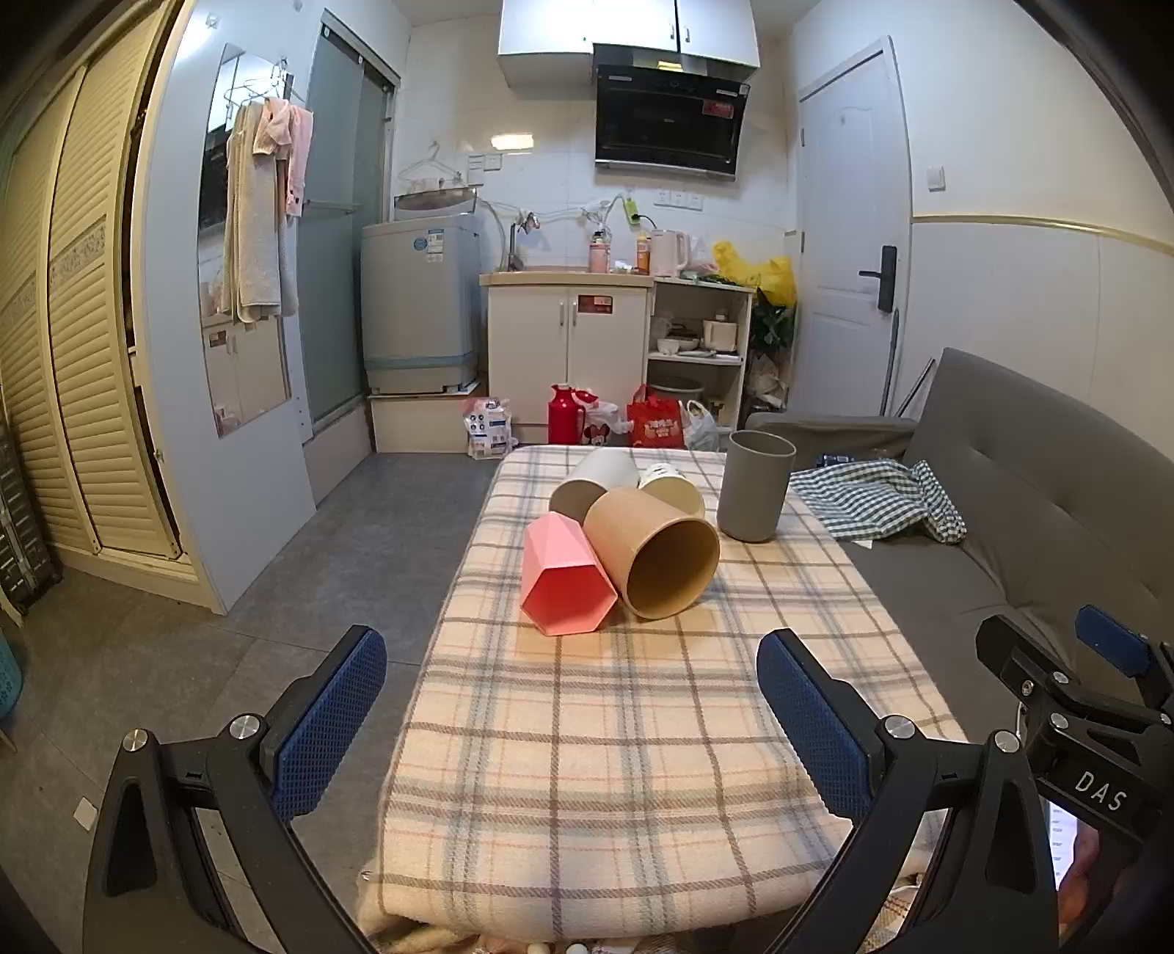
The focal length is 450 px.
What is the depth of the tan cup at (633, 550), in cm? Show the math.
Physical span ≈ 11.5 cm
Opposite edges: (583, 527), (707, 584)
Span in pixels = √((707 - 583)² + (584 - 527)²) = 136 px
Depth = focal length · physical span / span in pixels = 450 · 11.5 / 136 = 38.1 cm
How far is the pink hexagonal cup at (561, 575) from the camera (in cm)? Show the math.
Physical span ≈ 6.1 cm
Opposite edges: (521, 598), (596, 557)
Span in pixels = √((596 - 521)² + (598 - 557)²) = 85 px
Depth = focal length · physical span / span in pixels = 450 · 6.1 / 85 = 32.3 cm
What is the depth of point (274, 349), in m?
1.170
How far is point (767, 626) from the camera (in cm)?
33.8
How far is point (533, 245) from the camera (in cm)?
201.9
